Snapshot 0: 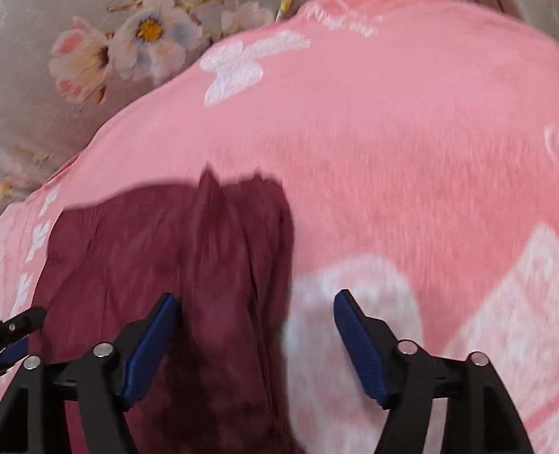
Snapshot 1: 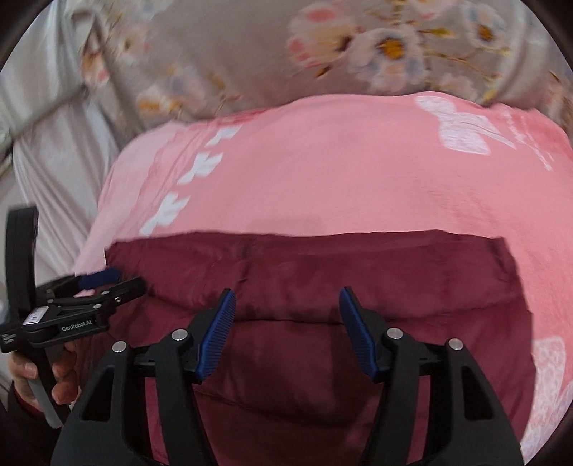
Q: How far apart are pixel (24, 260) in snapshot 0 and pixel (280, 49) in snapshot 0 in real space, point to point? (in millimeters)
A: About 749 mm.
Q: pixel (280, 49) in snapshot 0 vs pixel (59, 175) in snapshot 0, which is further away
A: Pixel (59, 175) in snapshot 0.
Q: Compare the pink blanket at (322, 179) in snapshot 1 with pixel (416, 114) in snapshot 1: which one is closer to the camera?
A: The pink blanket at (322, 179) in snapshot 1.
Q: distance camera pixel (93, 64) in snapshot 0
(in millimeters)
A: About 418 mm.
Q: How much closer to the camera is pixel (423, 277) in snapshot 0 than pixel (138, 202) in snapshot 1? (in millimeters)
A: 323 mm.
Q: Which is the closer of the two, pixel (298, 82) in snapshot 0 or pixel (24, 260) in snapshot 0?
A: Pixel (298, 82) in snapshot 0.
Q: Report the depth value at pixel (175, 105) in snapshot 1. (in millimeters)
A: About 574 mm.
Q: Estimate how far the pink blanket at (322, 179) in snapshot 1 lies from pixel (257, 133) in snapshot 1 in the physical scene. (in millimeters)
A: About 263 mm.
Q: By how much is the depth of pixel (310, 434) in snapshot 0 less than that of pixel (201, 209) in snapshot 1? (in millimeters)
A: 257 mm.
